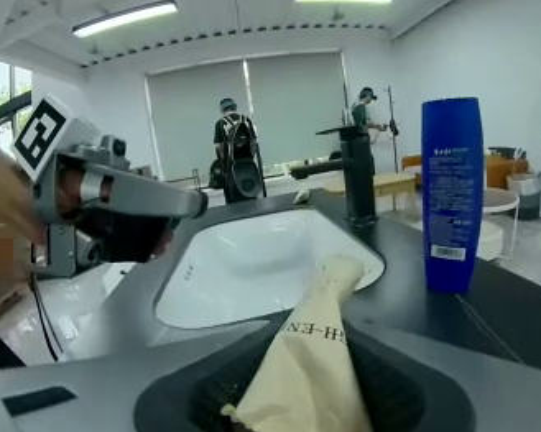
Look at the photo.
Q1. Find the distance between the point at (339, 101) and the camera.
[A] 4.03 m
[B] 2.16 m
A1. [A]

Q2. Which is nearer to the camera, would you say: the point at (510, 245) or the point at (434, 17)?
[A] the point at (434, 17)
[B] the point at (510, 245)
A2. [B]

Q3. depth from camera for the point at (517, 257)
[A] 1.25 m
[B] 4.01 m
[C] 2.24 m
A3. [A]

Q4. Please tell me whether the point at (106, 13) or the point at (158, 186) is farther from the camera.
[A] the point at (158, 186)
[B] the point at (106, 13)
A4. [B]

